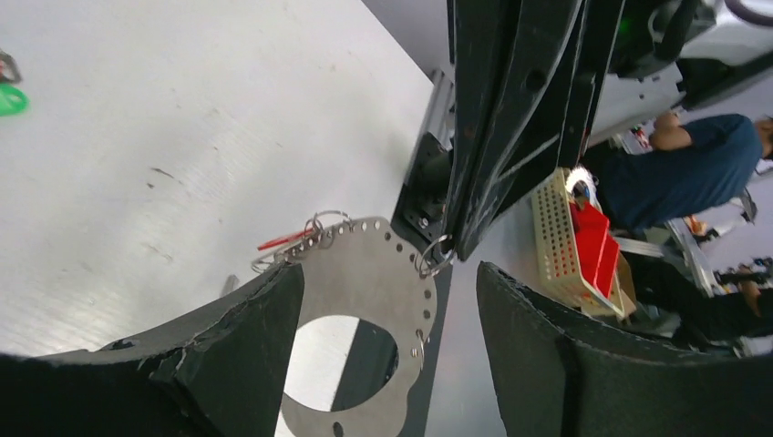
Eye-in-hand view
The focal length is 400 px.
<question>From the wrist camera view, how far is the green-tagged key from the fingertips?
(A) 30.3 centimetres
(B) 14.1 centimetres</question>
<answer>A</answer>
